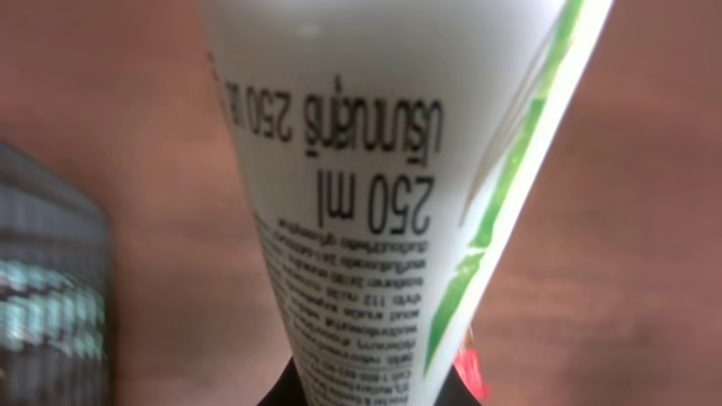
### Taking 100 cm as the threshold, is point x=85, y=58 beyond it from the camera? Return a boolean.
False

